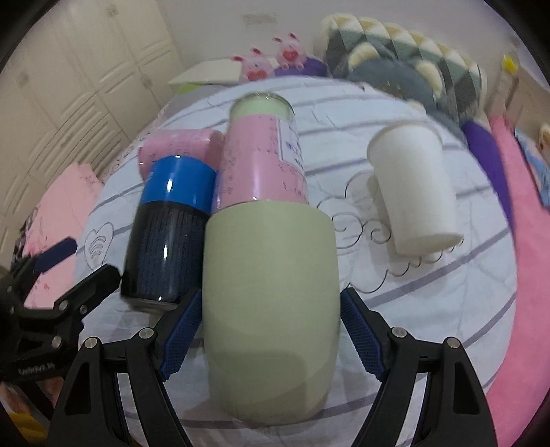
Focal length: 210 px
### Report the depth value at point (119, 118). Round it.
117 cm

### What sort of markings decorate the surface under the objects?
Dark, curling line drawings

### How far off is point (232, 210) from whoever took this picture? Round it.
10 cm

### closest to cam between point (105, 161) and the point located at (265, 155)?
the point located at (265, 155)

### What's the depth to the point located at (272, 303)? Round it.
9 cm

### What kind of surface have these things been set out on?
A round, pale tabletop or board

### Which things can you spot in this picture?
There is a pale green rounded object, a pink cylinder with a green end, a black cylinder with a blue end, another pink item, a white cup-like object, and black gripper fingers, with some soft-looking items in the background.

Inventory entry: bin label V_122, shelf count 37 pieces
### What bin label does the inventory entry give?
The inventory entry gives the bin label as V_122.

